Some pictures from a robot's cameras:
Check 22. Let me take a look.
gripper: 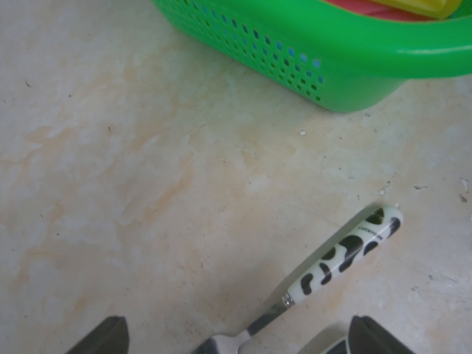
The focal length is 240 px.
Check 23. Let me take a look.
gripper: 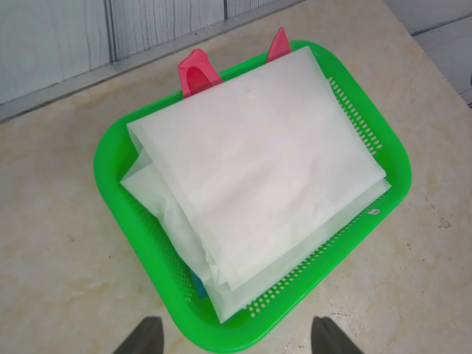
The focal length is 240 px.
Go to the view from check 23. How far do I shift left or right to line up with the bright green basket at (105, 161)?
Just about 13 cm to the left.
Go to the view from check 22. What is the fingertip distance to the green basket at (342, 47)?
10 cm away.
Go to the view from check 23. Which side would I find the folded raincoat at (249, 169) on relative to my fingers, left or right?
It's right for the folded raincoat at (249, 169).
